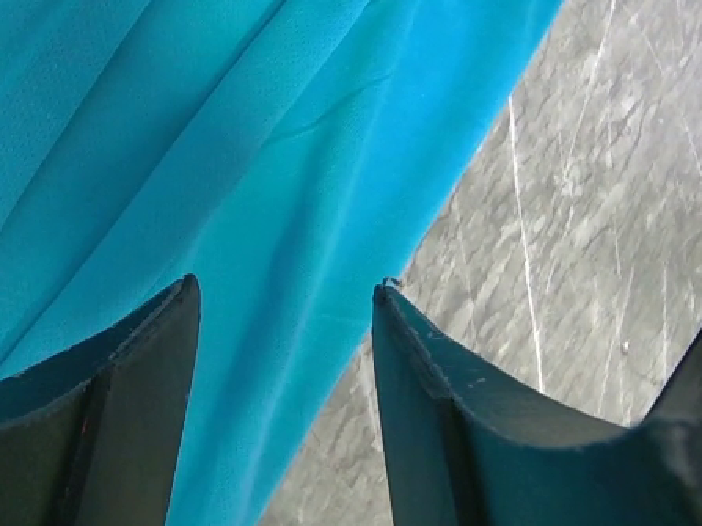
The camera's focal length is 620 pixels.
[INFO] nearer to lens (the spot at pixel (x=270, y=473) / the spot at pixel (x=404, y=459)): The spot at pixel (x=404, y=459)
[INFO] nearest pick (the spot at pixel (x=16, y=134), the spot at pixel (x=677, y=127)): The spot at pixel (x=16, y=134)
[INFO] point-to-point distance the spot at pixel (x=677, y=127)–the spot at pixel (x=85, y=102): 33.5 centimetres
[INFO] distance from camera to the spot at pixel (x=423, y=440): 8.5 centimetres
